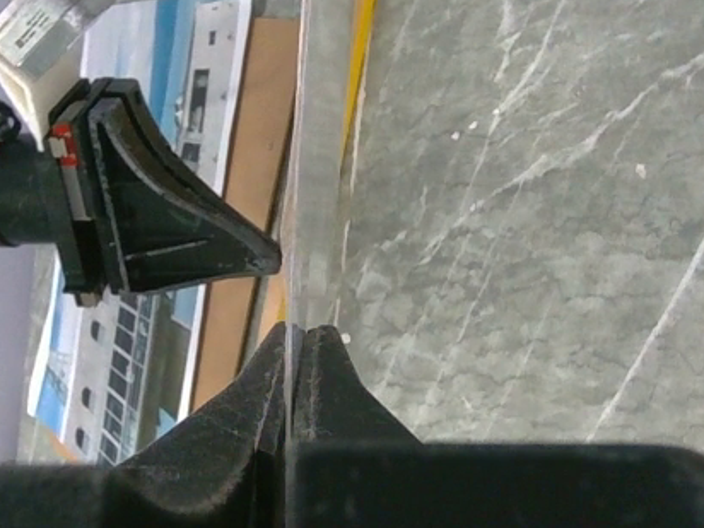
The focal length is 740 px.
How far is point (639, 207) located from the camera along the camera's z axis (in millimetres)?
273

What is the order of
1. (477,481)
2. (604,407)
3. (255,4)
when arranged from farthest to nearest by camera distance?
1. (255,4)
2. (604,407)
3. (477,481)

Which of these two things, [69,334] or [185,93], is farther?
[69,334]

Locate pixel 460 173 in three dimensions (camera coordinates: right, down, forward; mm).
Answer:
(49, -41, 339)

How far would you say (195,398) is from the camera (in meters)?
0.497

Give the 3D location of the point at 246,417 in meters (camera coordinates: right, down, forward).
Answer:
(-0.013, 0.019, 0.094)

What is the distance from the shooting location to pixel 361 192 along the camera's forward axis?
0.389m

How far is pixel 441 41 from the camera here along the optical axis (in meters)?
0.351

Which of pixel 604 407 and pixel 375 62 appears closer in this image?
pixel 604 407

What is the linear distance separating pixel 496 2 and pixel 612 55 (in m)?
0.067

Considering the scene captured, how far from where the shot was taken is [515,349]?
31.1 centimetres

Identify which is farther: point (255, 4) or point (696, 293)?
point (255, 4)

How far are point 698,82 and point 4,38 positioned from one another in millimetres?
268

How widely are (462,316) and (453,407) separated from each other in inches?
1.60

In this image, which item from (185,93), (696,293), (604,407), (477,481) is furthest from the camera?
(185,93)

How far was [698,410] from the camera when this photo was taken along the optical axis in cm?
25.4

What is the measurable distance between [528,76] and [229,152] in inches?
8.94

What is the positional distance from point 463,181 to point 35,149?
201 mm

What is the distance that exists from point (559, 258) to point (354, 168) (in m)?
0.136

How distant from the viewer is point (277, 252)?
393mm

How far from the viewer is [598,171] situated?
28.6 centimetres

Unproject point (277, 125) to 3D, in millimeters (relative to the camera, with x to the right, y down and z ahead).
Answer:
(-45, -83, 442)

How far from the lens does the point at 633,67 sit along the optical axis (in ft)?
0.908
